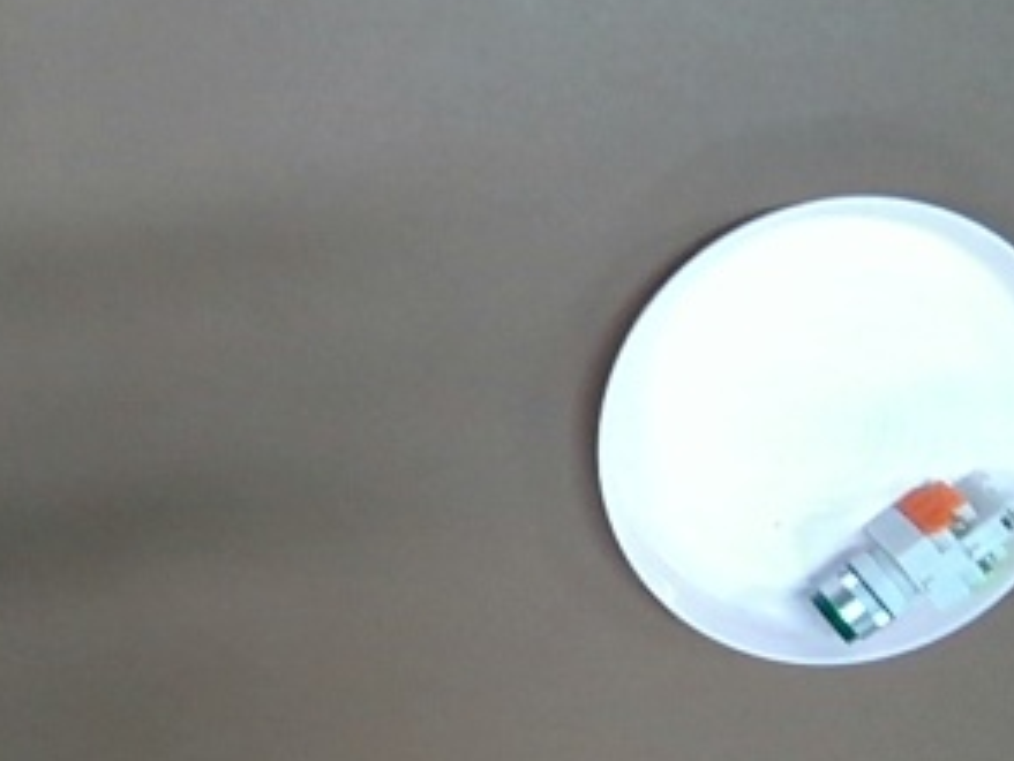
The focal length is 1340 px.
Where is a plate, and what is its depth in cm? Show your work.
Position in the image: (856, 347)
Opposite edges: (844, 198), (844, 662)
Apparent span = 662 - 198 = 464 px
Real span ≈ 18.2 cm
Depth = focal length · real span / apparent span = 1340 · 18.2 / 464 = 52.6 cm
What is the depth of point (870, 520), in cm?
53.0
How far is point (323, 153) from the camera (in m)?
0.507
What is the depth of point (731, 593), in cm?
54.0
